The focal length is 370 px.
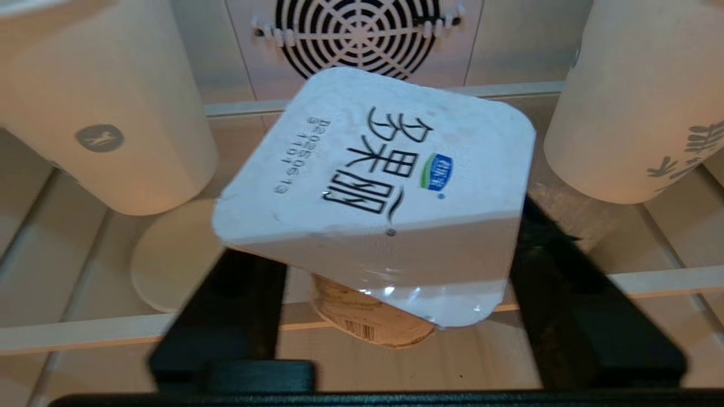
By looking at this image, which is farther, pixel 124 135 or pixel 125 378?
pixel 125 378

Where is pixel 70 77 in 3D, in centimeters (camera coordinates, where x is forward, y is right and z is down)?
(11.1, -8.8, -3.9)

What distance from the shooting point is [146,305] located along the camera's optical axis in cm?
20.9

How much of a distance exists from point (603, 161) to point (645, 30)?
4.9 centimetres

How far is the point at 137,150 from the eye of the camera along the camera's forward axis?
0.138 meters

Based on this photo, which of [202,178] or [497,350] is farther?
[497,350]

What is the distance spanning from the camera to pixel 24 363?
159 millimetres

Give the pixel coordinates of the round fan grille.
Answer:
(357,33)

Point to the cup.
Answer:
(376,191)

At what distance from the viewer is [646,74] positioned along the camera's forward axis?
0.349ft

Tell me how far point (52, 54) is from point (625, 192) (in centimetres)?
20.0

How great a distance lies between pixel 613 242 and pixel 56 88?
0.262 meters

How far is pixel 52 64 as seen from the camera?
0.350 ft

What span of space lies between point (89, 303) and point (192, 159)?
3.81 inches

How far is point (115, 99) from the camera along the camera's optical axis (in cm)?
12.1

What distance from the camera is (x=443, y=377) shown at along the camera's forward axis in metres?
0.249

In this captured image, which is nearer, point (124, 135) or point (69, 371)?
point (124, 135)

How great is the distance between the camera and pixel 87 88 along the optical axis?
0.376 ft

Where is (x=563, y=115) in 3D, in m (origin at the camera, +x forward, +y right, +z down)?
(0.139, 0.077, -0.034)
